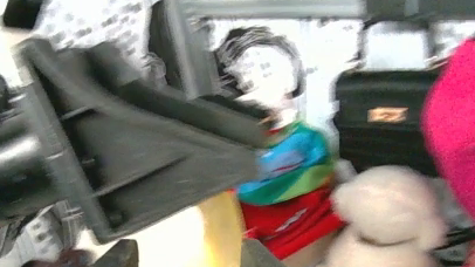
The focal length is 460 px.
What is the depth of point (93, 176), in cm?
18.9
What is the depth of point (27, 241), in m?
0.81
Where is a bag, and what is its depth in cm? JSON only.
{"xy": [380, 102], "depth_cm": 60.2}
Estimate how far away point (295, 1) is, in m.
0.68
